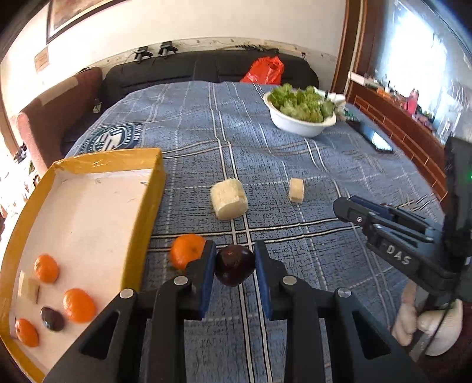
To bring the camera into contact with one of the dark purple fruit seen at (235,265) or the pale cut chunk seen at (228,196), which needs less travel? the dark purple fruit
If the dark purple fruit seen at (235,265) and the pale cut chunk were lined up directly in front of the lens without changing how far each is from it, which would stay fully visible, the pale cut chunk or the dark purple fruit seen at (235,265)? the dark purple fruit
